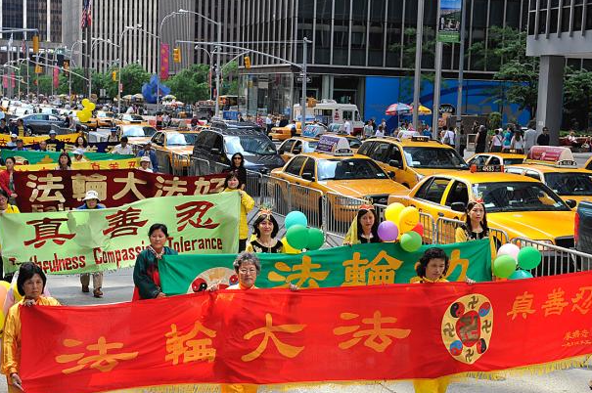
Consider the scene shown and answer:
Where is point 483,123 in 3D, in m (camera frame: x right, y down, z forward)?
(11.49, -4.46, 60.44)

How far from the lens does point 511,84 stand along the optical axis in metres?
68.2

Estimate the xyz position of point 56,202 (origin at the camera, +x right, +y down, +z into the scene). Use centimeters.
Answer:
(-422, 11, 1738)

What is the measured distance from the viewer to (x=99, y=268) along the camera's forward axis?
43.2 feet

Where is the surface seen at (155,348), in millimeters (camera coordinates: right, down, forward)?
(-1038, 1121, 7261)

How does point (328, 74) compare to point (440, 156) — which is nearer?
point (440, 156)

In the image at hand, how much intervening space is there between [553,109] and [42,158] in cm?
2998

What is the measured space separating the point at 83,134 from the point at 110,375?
2402 centimetres

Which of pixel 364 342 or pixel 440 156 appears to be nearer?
pixel 364 342

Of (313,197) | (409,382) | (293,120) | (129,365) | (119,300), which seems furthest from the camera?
(293,120)

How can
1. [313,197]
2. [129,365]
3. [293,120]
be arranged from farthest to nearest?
[293,120] > [313,197] > [129,365]

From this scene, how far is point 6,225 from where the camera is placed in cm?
1246

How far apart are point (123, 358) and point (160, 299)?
50 centimetres

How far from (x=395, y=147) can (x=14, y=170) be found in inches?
404

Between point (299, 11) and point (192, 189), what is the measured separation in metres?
60.2

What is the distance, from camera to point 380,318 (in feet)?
25.2

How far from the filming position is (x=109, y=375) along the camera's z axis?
7122 mm

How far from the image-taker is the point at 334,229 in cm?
1779

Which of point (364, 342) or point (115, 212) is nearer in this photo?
point (364, 342)

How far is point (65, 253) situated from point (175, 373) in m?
6.04

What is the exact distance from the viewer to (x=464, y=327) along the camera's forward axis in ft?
25.8

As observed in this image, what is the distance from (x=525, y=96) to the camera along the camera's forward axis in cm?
5730

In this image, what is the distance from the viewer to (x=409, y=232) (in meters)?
9.94
